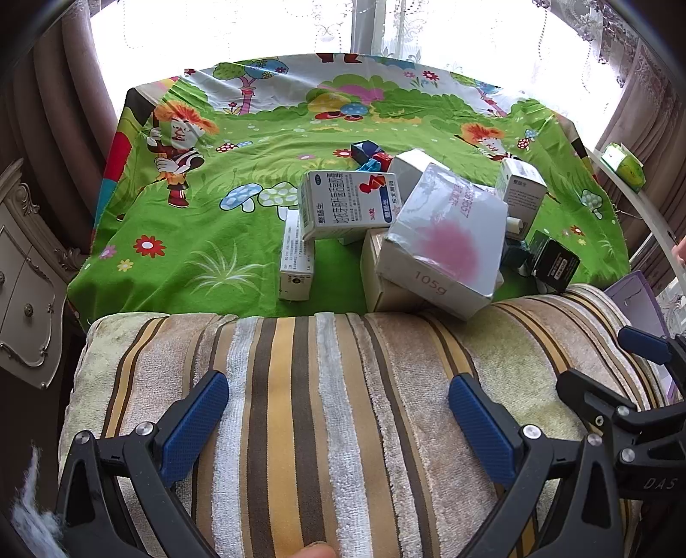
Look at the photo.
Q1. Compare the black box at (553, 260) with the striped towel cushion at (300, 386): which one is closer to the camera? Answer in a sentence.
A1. Checking the black box at (553, 260) against the striped towel cushion at (300, 386), the one with less depth is the striped towel cushion.

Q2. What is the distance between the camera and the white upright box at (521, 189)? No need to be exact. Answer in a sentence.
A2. From the viewpoint of this photo, the white upright box at (521, 189) is 18 centimeters away.

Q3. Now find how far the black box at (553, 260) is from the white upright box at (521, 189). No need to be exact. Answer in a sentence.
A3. The straight-line distance between the white upright box at (521, 189) and the black box at (553, 260) is 7 centimeters.

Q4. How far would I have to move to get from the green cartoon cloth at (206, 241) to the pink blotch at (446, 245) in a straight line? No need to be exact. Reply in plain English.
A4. Straight-line distance, the green cartoon cloth at (206, 241) to the pink blotch at (446, 245): 20 centimeters.

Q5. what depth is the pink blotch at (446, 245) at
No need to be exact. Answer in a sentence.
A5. From where the picture was taken, the pink blotch at (446, 245) is about 13 centimeters away.

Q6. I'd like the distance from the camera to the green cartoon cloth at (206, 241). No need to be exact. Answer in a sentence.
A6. The distance from the camera to the green cartoon cloth at (206, 241) is 22 centimeters.

